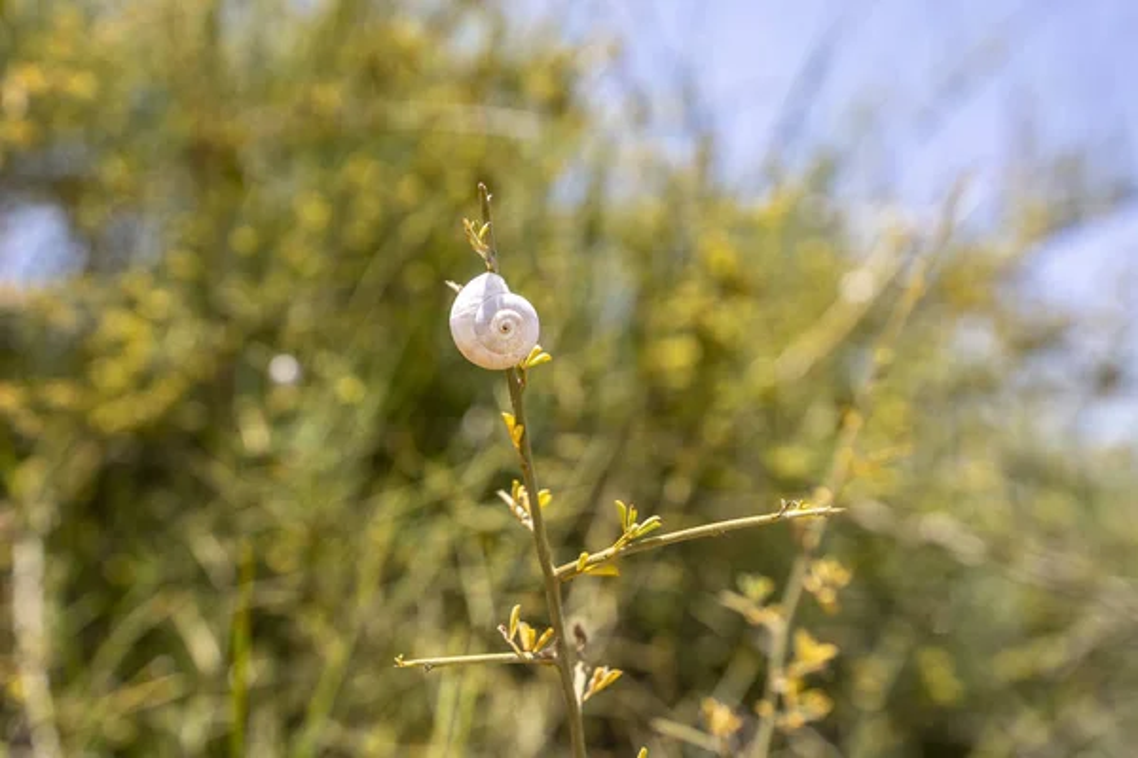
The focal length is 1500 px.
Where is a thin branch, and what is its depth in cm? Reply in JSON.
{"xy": [687, 537], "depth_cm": 24.4}
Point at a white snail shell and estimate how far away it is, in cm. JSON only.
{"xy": [494, 323], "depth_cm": 22.6}
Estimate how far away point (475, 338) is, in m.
0.227
